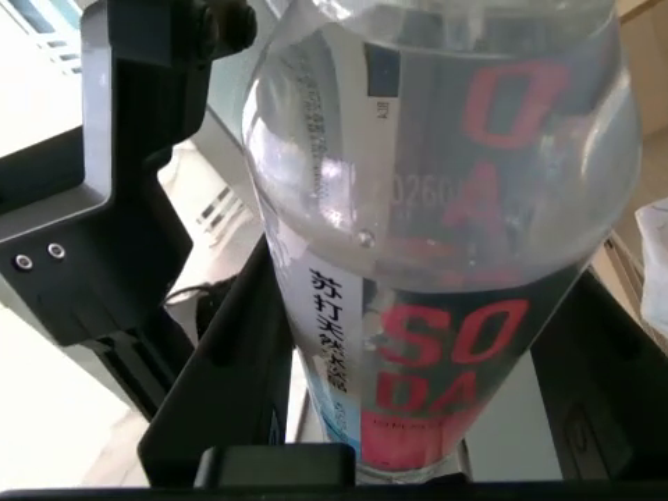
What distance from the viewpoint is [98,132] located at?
194 mm

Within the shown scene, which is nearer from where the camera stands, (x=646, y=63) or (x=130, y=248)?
(x=130, y=248)

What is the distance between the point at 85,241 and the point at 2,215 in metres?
0.042

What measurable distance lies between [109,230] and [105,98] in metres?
0.072

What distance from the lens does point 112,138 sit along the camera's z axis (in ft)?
0.638

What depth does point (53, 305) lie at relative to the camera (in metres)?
0.248

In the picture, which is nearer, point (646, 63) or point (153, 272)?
point (153, 272)

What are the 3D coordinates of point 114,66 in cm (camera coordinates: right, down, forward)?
(-8.3, -7.1, 17.7)

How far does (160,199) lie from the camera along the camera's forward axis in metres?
0.244

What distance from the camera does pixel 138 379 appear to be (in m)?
0.283

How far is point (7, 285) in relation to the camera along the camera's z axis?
241mm

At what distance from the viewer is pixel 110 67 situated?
0.177 metres

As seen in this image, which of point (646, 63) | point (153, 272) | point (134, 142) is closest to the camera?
point (134, 142)

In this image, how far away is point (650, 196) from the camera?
77.7cm

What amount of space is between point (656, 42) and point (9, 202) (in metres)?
1.070

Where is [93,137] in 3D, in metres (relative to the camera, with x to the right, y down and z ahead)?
(-0.100, -0.048, 0.196)

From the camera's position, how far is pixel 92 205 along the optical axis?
212 millimetres

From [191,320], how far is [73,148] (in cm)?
47.4

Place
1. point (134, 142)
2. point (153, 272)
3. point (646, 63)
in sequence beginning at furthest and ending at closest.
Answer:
point (646, 63) → point (153, 272) → point (134, 142)

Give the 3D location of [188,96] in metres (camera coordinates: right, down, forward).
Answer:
(-0.067, -0.072, 0.215)

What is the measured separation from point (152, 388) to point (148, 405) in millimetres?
14

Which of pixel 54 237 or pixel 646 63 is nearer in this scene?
pixel 54 237
